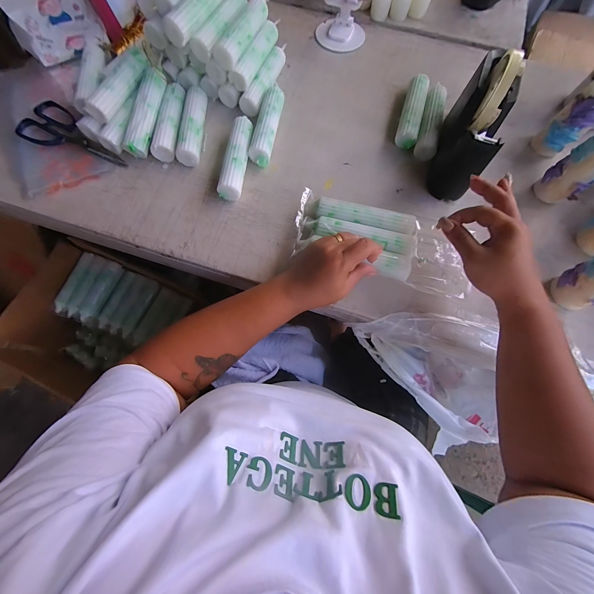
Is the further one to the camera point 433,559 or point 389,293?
point 389,293

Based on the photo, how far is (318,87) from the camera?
19.45 inches

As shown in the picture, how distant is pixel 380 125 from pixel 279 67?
208mm

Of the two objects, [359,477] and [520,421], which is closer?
[359,477]

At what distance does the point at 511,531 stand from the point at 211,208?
479 mm

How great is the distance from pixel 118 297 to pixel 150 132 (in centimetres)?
42.8

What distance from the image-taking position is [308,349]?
51.8cm

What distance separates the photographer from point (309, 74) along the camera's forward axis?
19.85 inches

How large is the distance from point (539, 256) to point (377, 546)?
43.7 cm

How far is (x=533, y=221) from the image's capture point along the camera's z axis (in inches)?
16.35

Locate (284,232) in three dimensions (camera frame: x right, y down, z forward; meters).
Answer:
(-0.018, -0.095, 0.402)

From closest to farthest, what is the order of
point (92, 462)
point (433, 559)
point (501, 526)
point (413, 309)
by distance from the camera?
point (433, 559) → point (92, 462) → point (501, 526) → point (413, 309)

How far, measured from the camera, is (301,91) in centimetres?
49.0

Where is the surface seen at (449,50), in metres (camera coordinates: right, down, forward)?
(0.293, -0.472, 0.523)

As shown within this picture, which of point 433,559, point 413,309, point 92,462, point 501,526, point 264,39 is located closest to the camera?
point 433,559

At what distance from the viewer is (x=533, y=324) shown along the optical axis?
0.269 metres

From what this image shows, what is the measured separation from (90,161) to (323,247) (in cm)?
40.5

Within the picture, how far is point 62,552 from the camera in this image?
0.483 feet

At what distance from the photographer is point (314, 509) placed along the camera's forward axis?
0.595 ft

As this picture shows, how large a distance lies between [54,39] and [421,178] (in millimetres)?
677

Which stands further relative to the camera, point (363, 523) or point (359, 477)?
point (359, 477)

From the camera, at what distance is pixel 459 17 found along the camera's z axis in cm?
56.0

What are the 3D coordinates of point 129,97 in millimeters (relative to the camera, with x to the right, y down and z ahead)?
(-264, -316, 431)
